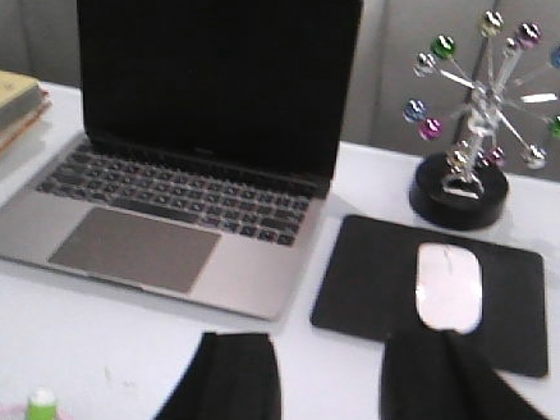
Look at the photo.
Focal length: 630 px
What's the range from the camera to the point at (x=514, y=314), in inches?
The point at (x=514, y=314) sits about 22.5 in away.
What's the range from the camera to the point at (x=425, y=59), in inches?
I'd say 24.2 in.
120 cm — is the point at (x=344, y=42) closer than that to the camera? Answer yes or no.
Yes
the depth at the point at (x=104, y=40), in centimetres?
About 69.0 cm from the camera.
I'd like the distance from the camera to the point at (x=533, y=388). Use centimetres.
51.4 cm or so.
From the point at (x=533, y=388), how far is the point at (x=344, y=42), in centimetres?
Roughly 35.8 cm.
